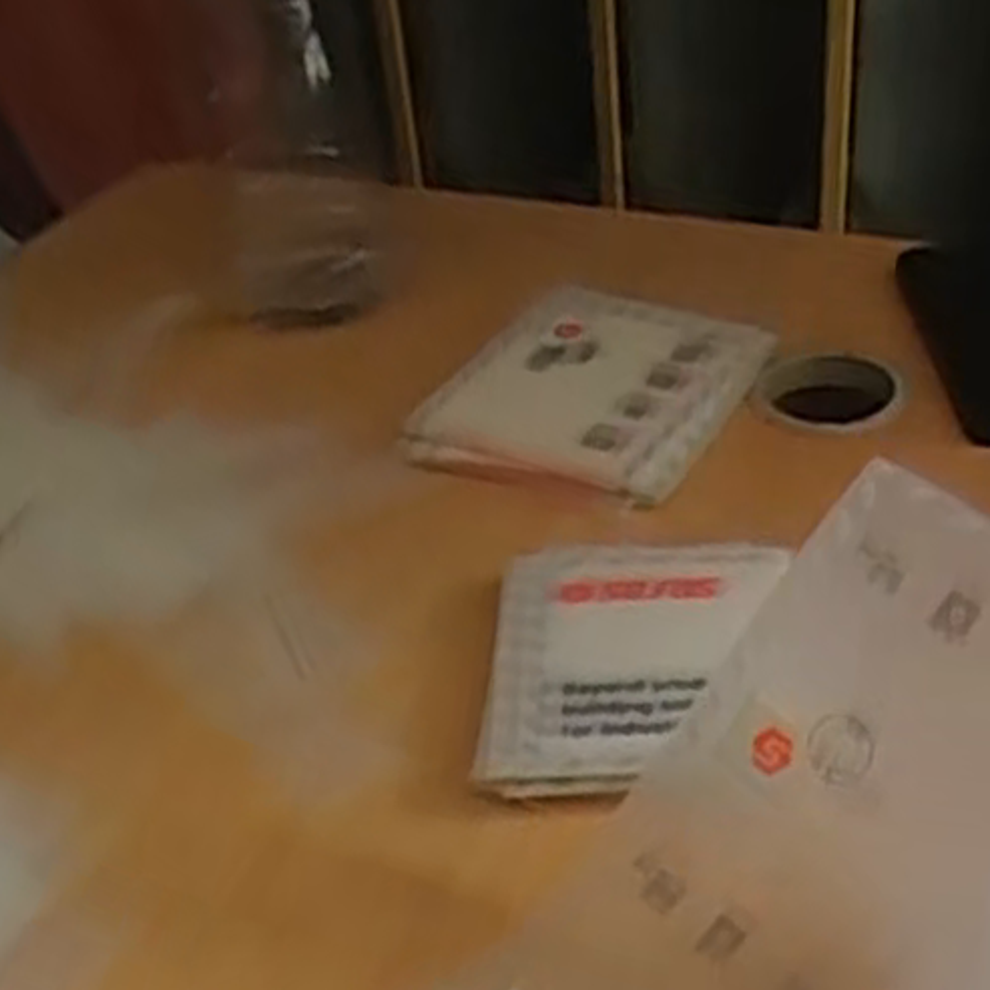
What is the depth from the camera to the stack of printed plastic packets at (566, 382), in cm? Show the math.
Edge pixels: (404, 443), (773, 338)
Physical size across the view: about 16.1 cm
Size in the image = sqrt((773 - 404)^2 + (443 - 338)^2) = 384 px
Focal length: about 1500 px
Depth = focal length * physical size / size in the image = 1500 * 16.1 / 384 = 62.9 cm
